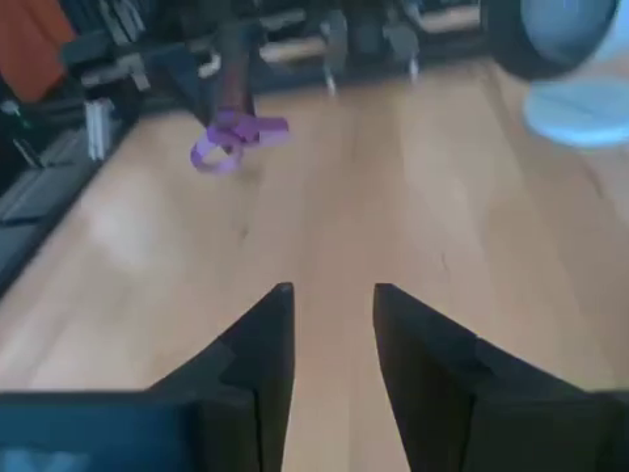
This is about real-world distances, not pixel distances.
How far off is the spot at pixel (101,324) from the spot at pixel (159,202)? 15.5 centimeters.
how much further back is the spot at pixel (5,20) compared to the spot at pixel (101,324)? 191.9 centimeters.
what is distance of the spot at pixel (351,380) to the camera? 25.0 centimeters.
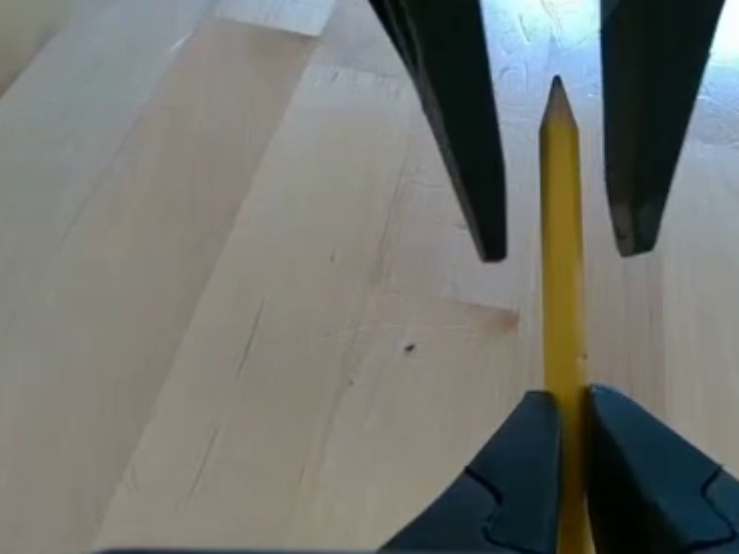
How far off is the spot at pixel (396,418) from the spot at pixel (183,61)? 16.7 centimeters.
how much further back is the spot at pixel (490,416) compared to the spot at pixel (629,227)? 6.3 centimeters.
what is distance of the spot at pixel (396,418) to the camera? 17.9 centimeters.
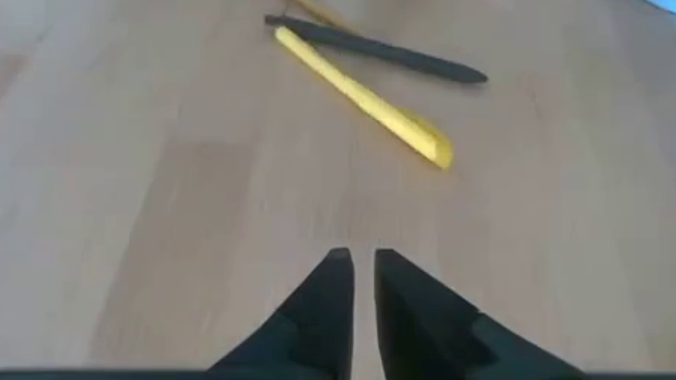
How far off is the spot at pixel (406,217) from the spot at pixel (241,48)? 14.7 centimeters.
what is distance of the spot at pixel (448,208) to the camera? 24.3 centimeters.
